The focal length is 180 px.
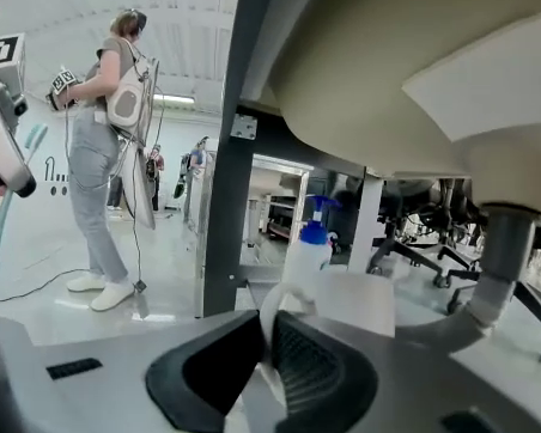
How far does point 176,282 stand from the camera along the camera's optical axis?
1.03m

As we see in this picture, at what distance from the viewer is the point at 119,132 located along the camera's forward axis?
2.046ft

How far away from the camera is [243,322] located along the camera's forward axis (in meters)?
0.09

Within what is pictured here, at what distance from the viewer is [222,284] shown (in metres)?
0.33

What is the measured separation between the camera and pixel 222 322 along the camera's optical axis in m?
0.09

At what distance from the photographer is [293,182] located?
2.805 ft

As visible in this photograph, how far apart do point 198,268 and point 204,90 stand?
4.28 metres

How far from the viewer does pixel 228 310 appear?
0.34m

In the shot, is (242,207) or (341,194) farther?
(341,194)

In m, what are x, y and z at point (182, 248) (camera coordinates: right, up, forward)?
(-0.893, -0.318, 1.697)

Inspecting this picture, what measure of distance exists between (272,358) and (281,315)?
0.109 feet

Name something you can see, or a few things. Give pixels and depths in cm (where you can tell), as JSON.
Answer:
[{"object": "pale sink bowl", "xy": [405, 55]}, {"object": "white jug", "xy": [356, 304]}, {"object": "dark counter leg", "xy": [228, 163], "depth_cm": 30.8}]

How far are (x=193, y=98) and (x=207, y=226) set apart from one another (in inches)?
177.93

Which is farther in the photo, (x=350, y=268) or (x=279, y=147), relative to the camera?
(x=350, y=268)

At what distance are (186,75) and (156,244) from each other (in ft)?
11.67

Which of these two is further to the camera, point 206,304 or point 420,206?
point 420,206

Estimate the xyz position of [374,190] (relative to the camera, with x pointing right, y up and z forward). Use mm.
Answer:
(253, 65, 407)

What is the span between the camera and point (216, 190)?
308 millimetres
